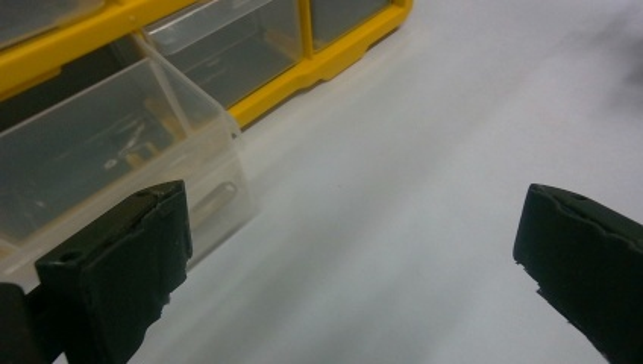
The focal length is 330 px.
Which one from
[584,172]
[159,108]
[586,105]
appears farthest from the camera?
[586,105]

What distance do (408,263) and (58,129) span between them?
0.661 ft

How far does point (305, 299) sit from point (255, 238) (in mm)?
53

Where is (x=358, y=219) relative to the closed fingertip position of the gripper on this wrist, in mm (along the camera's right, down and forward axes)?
(16, 18, 111)

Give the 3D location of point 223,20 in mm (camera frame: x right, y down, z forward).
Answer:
(-58, -96, 194)

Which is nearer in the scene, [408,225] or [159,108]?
[159,108]

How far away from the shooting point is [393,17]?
1.055ft

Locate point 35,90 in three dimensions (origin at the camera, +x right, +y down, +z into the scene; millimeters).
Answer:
(-138, -45, 158)

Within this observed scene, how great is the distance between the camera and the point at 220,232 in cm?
21.3

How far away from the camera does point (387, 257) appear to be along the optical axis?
8.23 inches

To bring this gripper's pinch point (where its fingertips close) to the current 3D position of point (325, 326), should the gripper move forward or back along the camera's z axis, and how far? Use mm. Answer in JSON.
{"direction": "forward", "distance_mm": 74}

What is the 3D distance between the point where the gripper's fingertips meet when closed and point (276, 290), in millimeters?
111

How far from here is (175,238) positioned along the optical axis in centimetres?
7.8

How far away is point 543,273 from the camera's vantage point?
0.079 meters

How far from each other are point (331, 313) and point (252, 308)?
4.7cm

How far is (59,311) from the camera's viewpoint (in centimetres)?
5.6

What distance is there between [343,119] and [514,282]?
0.171 meters

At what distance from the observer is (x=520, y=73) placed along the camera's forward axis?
302mm

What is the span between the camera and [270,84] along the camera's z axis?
0.270m

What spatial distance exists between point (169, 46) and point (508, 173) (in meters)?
0.239

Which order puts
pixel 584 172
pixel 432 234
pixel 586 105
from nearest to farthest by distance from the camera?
pixel 432 234
pixel 584 172
pixel 586 105

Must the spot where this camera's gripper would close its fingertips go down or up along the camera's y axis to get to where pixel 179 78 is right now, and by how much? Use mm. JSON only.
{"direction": "up", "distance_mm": 58}

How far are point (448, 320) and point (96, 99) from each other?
21.9 cm

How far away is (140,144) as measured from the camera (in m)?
0.196

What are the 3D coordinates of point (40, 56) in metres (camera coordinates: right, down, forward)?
(-0.126, -0.056, 0.146)

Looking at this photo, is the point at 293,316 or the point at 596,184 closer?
the point at 293,316
